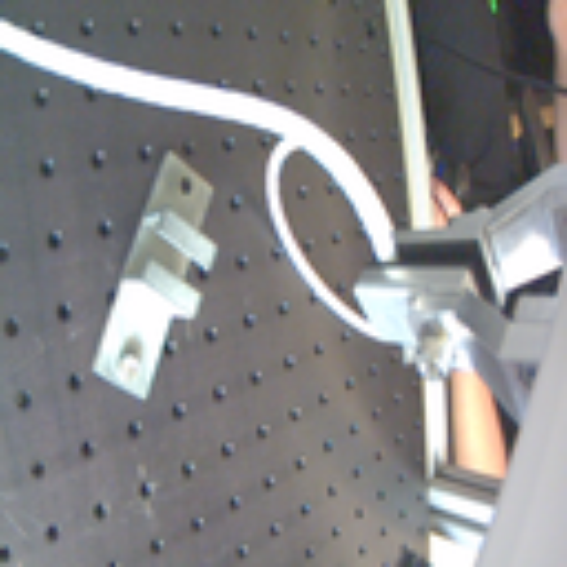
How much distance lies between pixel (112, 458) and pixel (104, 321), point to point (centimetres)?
5.0
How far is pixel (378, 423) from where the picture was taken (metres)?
0.330
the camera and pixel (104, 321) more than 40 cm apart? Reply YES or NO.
NO
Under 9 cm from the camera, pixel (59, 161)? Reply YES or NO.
NO
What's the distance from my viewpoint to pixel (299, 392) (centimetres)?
28.2
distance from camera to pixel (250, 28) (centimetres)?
26.0
